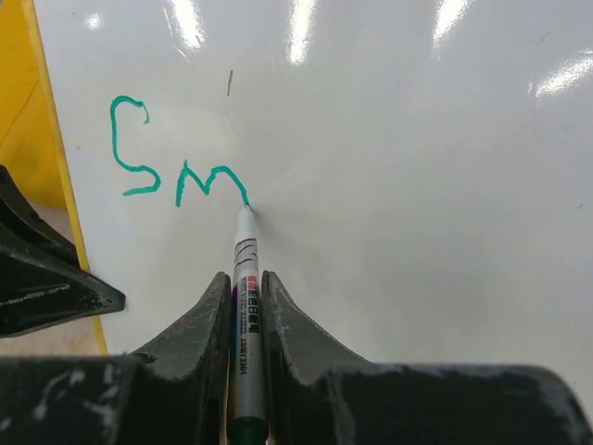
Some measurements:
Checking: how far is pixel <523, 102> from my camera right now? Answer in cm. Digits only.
15.9

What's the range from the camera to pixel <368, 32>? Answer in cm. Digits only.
15.8

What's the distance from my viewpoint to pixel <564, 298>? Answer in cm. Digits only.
19.3

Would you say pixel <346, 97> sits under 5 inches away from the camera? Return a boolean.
False

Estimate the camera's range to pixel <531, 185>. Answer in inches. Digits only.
6.8

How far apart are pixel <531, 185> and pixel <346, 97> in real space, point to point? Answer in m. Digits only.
0.084

